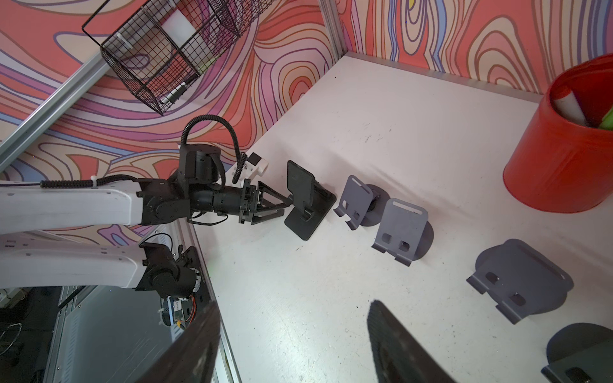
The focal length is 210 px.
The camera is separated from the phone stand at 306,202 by 0.436 m.
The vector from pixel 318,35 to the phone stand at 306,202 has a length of 0.572 m.
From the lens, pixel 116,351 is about 0.545 m away.
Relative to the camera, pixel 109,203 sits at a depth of 0.328 m.
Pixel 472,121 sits 0.425 m from the camera.
